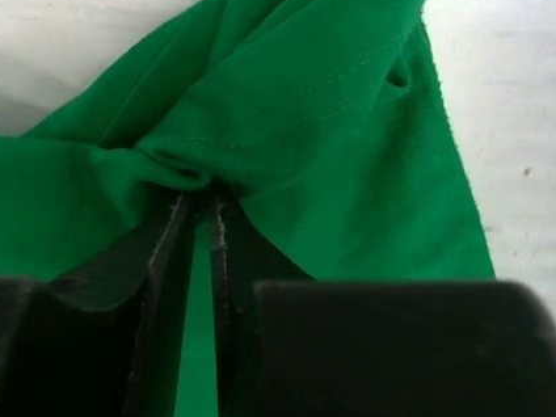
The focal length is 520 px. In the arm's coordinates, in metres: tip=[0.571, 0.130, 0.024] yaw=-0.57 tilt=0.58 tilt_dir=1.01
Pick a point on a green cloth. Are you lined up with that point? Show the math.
Green cloth: at (289, 91)
Spot straight below the gripper: (201, 192)
Error right in the image ≈ 0.023 m
Error up in the image ≈ 0.031 m
Image right, in the arm's axes = (cos(yaw), sin(yaw)) = (cos(-0.57), sin(-0.57)) = (0.842, -0.540)
Image up, in the arm's axes = (-sin(yaw), cos(yaw)) = (0.540, 0.842)
Move = error right * image right + error up * image up = 0.023 * (0.842, -0.540) + 0.031 * (0.540, 0.842) = (0.036, 0.014) m
New position = tip + move = (0.571, 0.130) + (0.036, 0.014) = (0.607, 0.144) m
Distance to move = sqrt(0.036^2 + 0.014^2) = 0.039 m
Lined up (within 0.02 m)? 0.039 >= 0.02, so no
